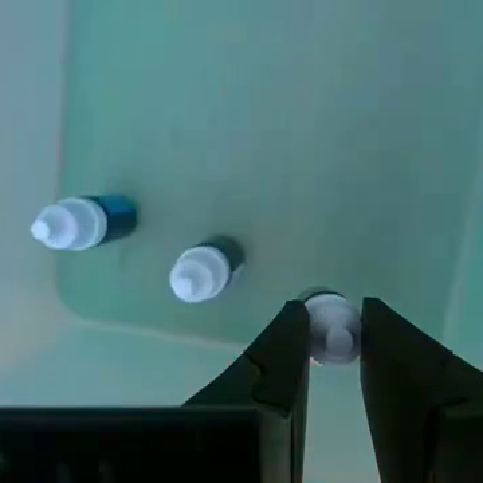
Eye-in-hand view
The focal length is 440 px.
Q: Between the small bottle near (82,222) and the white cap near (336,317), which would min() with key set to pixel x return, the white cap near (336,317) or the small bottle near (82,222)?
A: the small bottle
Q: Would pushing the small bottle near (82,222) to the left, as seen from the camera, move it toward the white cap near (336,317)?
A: no
